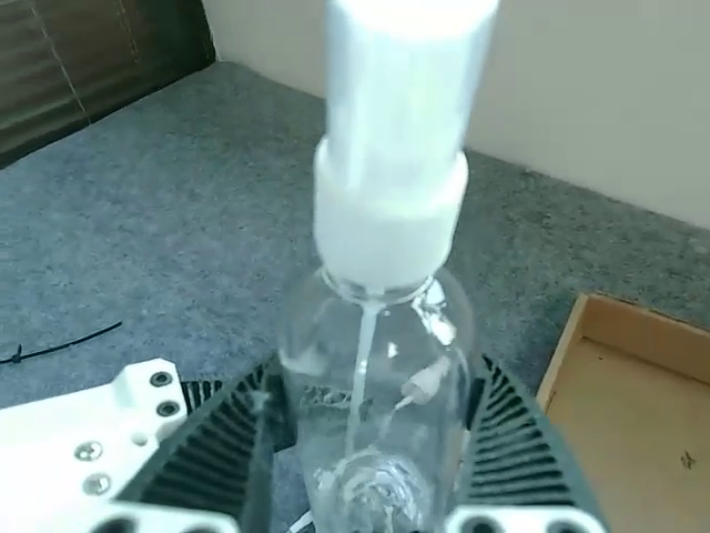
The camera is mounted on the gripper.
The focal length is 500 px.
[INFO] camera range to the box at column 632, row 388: 311 millimetres
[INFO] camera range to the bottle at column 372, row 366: 99 millimetres
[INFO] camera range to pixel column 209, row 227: 459 millimetres
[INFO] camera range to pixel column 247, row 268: 418 millimetres
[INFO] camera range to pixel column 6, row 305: 406 millimetres
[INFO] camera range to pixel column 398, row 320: 96 millimetres
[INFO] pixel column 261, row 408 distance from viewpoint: 106 millimetres
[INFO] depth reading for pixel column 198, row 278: 413 millimetres
